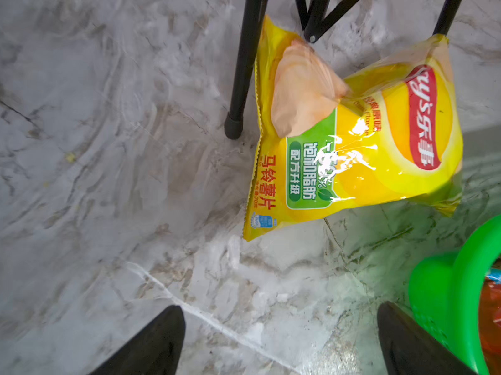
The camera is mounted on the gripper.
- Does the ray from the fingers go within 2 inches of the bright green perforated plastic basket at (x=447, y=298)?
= nope
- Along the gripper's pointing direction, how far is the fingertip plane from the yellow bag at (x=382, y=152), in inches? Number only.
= 2.9
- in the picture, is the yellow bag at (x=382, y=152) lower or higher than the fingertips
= higher
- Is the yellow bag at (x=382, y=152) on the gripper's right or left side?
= right
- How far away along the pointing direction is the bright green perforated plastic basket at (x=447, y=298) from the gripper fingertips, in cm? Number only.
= 2.2
